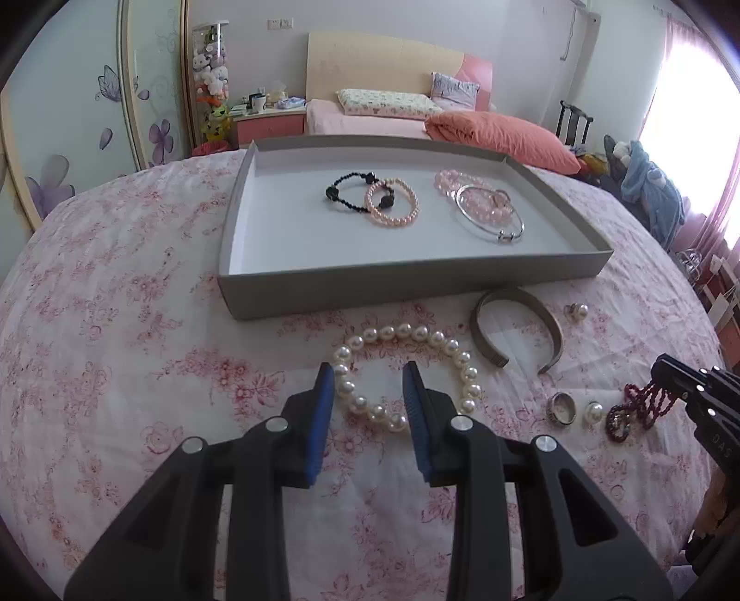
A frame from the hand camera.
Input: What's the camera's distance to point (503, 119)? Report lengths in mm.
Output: 1025 mm
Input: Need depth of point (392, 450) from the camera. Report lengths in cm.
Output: 11.3 cm
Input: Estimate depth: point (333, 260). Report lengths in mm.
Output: 183 mm
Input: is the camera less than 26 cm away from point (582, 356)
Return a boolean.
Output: true
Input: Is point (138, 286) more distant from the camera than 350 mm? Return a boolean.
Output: false
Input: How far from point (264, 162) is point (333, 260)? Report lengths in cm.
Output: 15.9 cm
